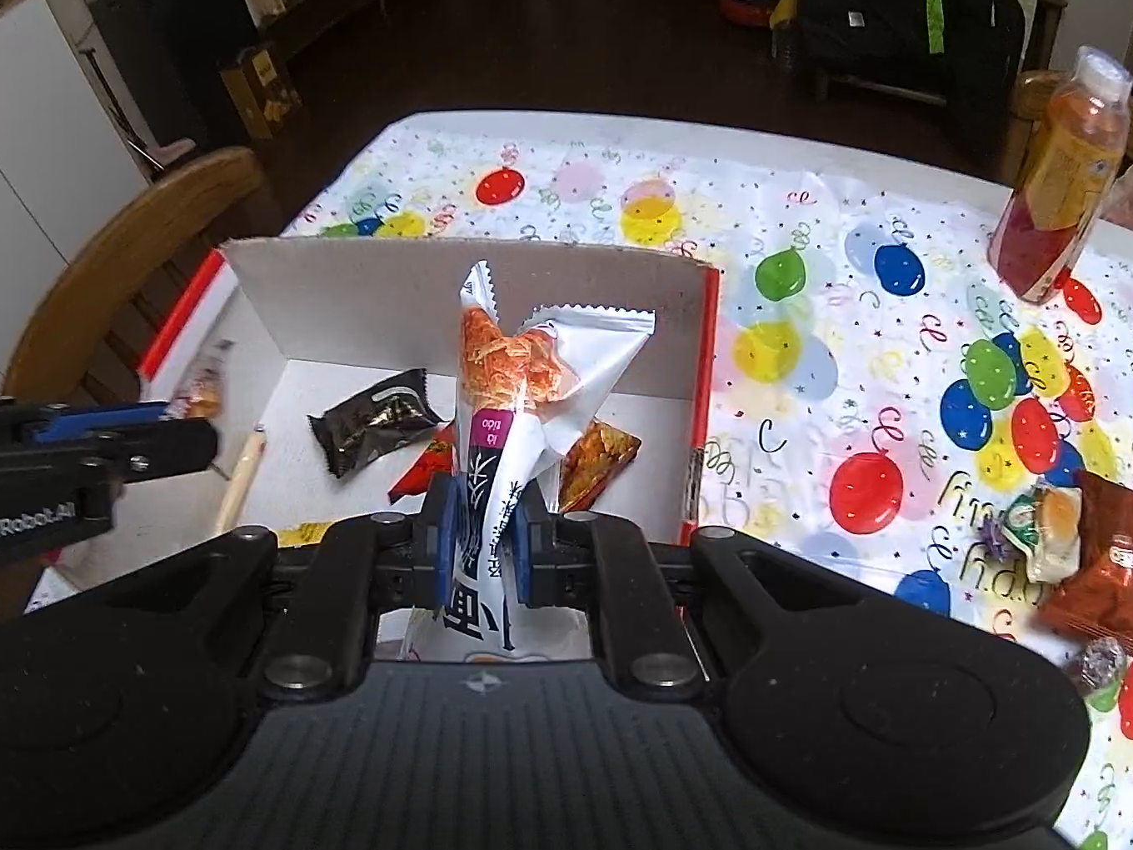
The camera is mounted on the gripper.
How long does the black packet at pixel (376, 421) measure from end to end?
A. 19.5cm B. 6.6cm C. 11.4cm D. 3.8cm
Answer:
B.
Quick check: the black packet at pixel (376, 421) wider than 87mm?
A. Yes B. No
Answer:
B.
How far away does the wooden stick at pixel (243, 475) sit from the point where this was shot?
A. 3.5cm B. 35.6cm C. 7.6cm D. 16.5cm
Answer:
B.
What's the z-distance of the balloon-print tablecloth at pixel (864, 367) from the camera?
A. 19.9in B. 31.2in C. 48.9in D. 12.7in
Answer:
D.
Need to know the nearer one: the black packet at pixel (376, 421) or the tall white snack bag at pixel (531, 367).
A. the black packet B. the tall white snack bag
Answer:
B.
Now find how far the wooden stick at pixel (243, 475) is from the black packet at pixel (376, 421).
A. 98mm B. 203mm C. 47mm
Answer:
A.
